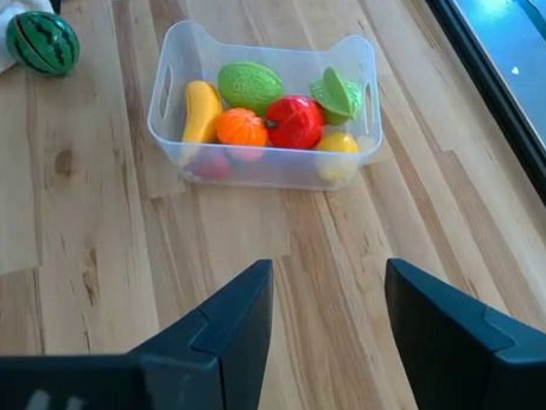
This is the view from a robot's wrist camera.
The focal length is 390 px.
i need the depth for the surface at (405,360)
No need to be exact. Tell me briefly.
About 9 centimetres.
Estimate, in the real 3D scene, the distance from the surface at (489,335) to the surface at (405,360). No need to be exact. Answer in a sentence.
It's about 3 centimetres.
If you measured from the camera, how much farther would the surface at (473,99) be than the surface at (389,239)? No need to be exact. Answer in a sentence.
The gap is 9 centimetres.
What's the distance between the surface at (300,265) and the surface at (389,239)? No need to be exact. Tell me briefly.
Just about 9 centimetres.
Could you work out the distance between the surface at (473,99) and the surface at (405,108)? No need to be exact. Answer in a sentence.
I'd say 9 centimetres.
